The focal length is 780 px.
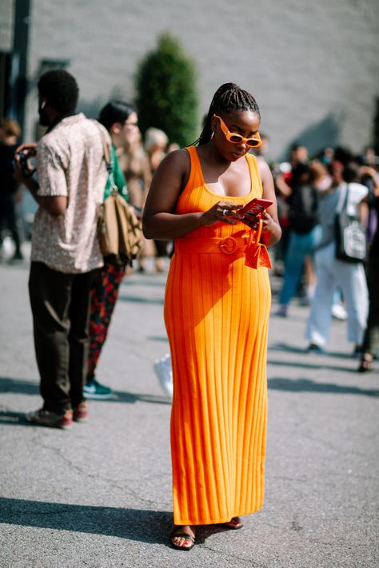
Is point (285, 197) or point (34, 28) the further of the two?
point (34, 28)

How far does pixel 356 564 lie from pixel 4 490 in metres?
1.71

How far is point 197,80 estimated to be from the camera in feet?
73.2

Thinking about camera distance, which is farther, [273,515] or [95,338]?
[95,338]

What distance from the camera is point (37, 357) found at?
188 inches

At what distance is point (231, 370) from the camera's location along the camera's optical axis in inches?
135

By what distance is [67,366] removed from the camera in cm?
484

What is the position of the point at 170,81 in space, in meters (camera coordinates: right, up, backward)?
(-0.52, 5.55, -21.41)

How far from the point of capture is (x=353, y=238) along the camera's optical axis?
7832 millimetres

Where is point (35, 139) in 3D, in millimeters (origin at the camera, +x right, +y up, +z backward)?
(-4039, 3797, -20484)

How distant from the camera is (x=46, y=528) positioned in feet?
11.3

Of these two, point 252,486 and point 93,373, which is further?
point 93,373

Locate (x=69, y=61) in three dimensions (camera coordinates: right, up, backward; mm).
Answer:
(-3403, 6309, -22078)

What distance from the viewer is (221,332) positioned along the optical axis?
3.38 meters

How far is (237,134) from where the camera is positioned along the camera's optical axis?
3.29 m

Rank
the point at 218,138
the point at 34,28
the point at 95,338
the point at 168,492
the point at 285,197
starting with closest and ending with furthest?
the point at 218,138 < the point at 168,492 < the point at 95,338 < the point at 285,197 < the point at 34,28

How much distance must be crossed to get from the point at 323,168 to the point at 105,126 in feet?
17.8

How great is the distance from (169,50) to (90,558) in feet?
64.8

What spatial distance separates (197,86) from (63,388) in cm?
1863

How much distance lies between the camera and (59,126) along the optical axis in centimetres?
457

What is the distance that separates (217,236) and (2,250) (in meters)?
10.8

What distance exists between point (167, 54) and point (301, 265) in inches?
517

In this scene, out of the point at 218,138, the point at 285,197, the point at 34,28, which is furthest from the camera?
the point at 34,28
